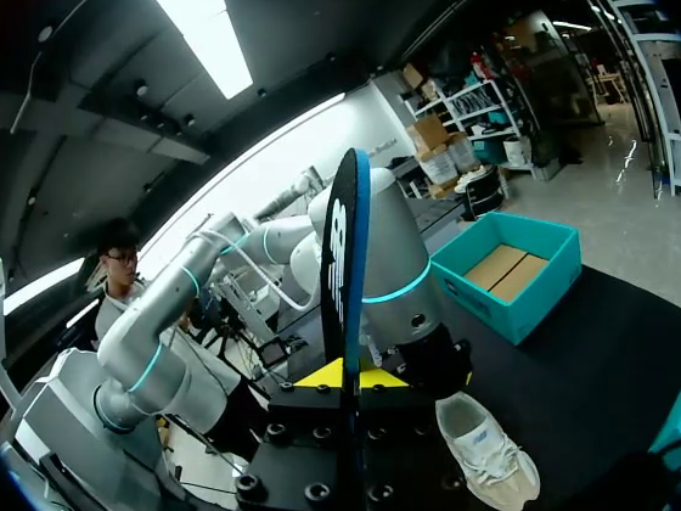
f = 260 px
Q1. If you stretched a string from the shoe at column 487, row 455 straight to the point at column 541, row 173, how long would it be? [feet] A rough figure will do. Don't use digits.
A1. Eleven feet

Q2. How much farther from the camera is the point at column 438, row 243 than the shoe at column 487, row 455? [feet] A rough figure will do. Don't use digits.
A2. Four feet

Q3. The point at column 518, row 382 or the point at column 296, row 146, which one's closer?
A3. The point at column 518, row 382

Q4. farther from camera: the point at column 541, row 173 than the point at column 372, row 225? True or false?
A4. True

Q5. Let me know whether the point at column 252, row 121 is farther from the camera than 20 feet. True or false?
A5. False

